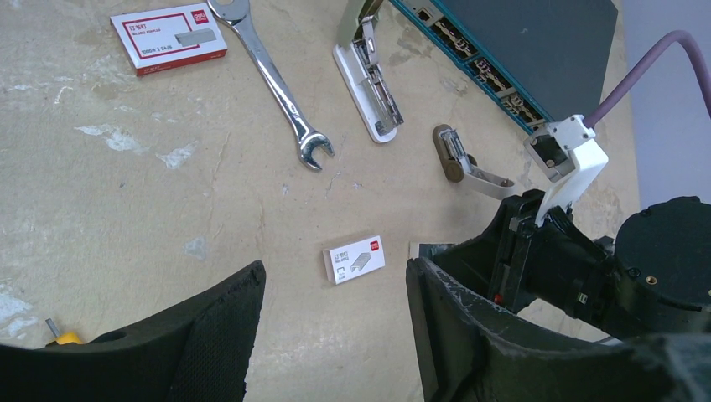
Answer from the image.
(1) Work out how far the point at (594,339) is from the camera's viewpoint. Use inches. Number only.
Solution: 21.9
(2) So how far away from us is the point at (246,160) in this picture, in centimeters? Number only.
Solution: 29.6
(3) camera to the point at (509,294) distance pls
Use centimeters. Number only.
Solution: 28.2
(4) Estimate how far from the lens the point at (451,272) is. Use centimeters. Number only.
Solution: 35.6
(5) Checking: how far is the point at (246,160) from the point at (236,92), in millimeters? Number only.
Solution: 57
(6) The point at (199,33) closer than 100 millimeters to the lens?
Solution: No
